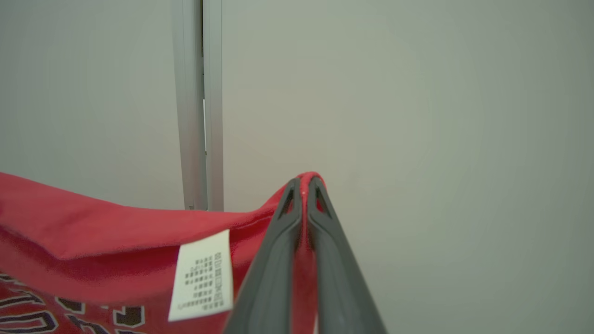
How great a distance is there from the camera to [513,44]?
0.979 feet

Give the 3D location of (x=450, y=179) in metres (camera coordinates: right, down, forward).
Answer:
(0.238, 0.020, 0.351)

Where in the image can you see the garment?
(93, 227)

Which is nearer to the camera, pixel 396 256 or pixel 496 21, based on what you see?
pixel 496 21

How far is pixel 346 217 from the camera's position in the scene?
0.383 m

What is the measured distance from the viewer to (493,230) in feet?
1.193

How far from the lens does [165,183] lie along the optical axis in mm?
413

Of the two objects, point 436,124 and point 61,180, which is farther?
point 61,180

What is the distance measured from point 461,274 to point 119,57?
2.246 feet

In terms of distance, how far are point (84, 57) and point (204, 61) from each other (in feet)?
0.730

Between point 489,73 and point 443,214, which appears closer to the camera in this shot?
point 489,73

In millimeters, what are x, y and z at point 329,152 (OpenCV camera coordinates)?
(52, -22, 360)

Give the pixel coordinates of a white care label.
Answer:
(202, 276)

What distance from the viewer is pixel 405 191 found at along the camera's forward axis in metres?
0.363

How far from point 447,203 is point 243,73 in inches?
14.86

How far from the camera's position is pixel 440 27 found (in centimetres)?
30.4

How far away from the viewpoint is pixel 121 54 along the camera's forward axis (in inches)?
14.37

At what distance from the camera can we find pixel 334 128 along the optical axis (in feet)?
1.152

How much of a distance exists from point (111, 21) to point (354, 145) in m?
0.438
